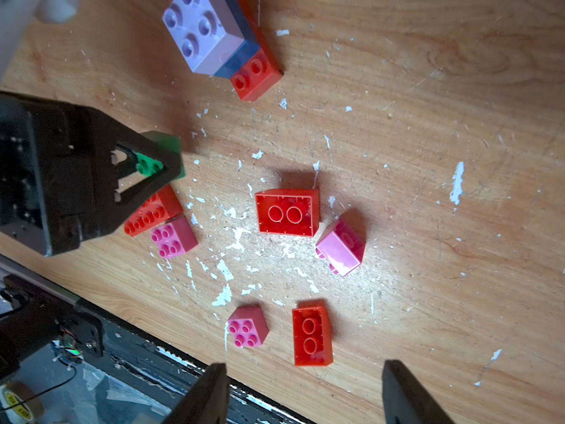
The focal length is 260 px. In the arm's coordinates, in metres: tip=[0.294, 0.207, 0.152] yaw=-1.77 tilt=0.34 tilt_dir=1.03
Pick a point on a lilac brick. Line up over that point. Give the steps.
Lilac brick: at (340, 246)
Going straight down, the gripper lands at: (354, 248)
Error right in the picture ≈ -0.010 m
Error up in the picture ≈ 0.001 m
Picture right, in the arm's axes = (cos(yaw), sin(yaw)) = (cos(-1.77), sin(-1.77)) = (-0.198, -0.980)
Picture up, in the arm's axes = (-sin(yaw), cos(yaw)) = (0.980, -0.198)
Move = error right × picture right + error up × picture up = -0.010 × (-0.198, -0.980) + 0.001 × (0.980, -0.198) = (0.003, 0.010) m
New position = tip + move = (0.294, 0.207) + (0.003, 0.010) = (0.297, 0.217) m
Distance to move = √(0.003² + 0.010²) = 0.010 m
Lined up already (within 0.02 m)? 0.010 < 0.02, so yes
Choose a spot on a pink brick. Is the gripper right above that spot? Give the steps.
Pink brick: at (174, 238)
Going straight down, the gripper lands at: (354, 248)
Error right in the picture ≈ -0.179 m
Error up in the picture ≈ -0.020 m (as if seen from straight overhead; perspective puts the point's pixel above the landing spot)
Picture right, in the arm's axes = (cos(yaw), sin(yaw)) = (cos(-1.77), sin(-1.77)) = (-0.198, -0.980)
Picture up, in the arm's axes = (-sin(yaw), cos(yaw)) = (0.980, -0.198)
Move = error right × picture right + error up × picture up = -0.179 × (-0.198, -0.980) + (-0.020) × (0.980, -0.198) = (0.016, 0.179) m
New position = tip + move = (0.294, 0.207) + (0.016, 0.179) = (0.310, 0.386) m
Distance to move = √(0.016² + 0.179²) = 0.180 m
Lined up (within 0.02 m)? 0.180 ≥ 0.02, so no
